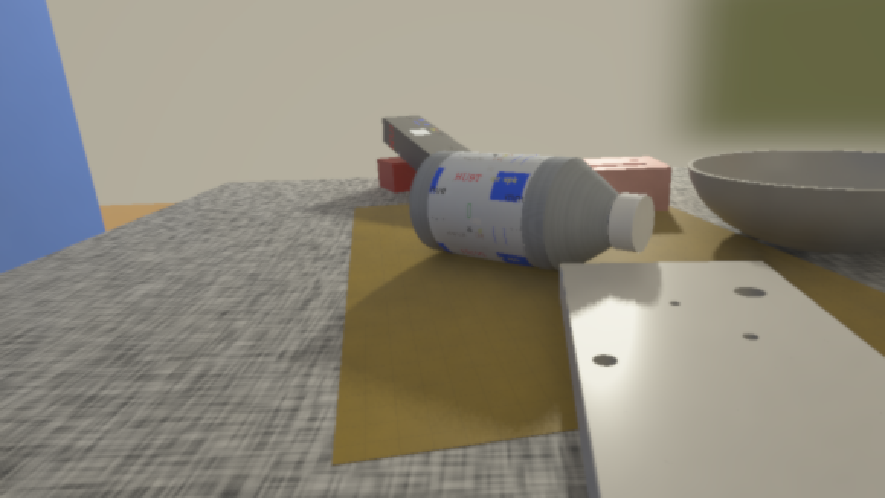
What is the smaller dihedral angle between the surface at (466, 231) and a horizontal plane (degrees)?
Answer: 75
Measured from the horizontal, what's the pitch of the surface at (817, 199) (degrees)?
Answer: 74
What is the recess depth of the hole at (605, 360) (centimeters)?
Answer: 0.4
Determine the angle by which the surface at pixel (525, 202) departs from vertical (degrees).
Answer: 22
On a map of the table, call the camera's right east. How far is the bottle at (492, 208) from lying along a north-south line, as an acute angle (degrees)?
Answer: 49
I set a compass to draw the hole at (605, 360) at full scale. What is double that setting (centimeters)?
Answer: 0.9
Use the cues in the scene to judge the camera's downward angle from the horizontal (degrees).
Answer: 16
